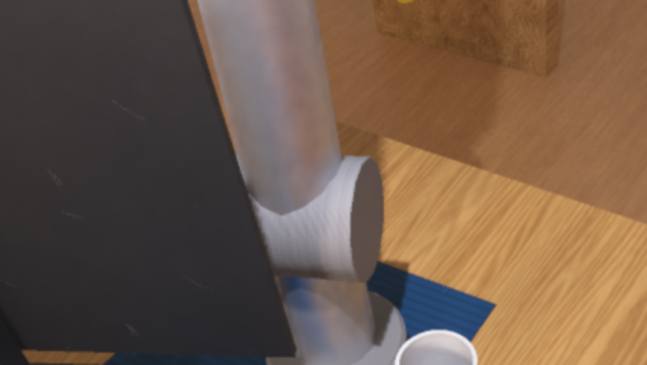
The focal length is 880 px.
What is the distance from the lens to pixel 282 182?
68.0 centimetres

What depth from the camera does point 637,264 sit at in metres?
0.894

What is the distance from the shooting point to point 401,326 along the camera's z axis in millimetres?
841

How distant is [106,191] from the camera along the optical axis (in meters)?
0.614

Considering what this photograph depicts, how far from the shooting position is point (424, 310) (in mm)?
897

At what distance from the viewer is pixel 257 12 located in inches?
23.67

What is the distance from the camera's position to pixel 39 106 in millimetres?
575

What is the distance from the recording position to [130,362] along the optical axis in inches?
36.08

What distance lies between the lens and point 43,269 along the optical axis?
682 millimetres
